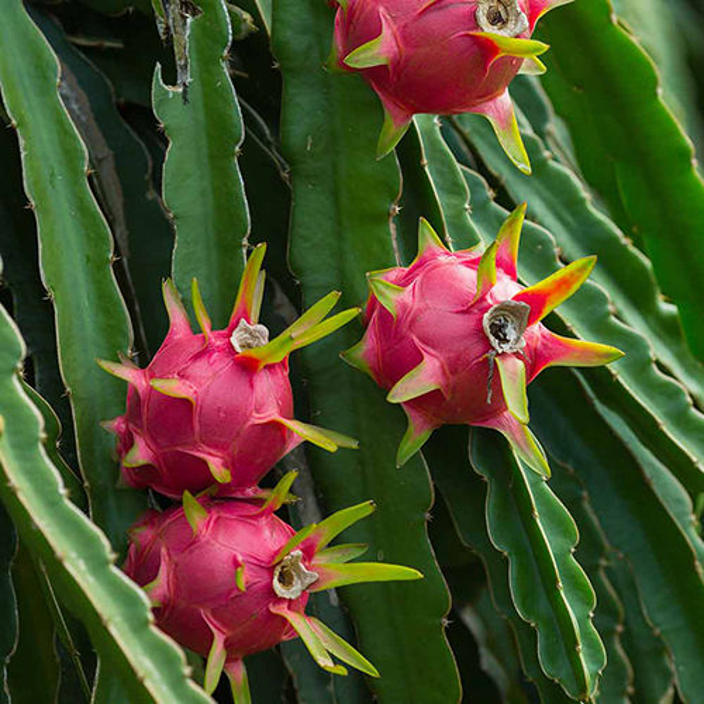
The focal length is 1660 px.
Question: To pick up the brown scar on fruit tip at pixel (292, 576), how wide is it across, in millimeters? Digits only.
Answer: 20

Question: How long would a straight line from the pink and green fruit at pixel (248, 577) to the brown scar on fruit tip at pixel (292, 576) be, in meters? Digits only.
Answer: 0.029

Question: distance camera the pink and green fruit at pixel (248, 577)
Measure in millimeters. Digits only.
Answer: 830

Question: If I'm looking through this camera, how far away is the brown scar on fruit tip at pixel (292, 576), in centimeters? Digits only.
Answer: 85.0

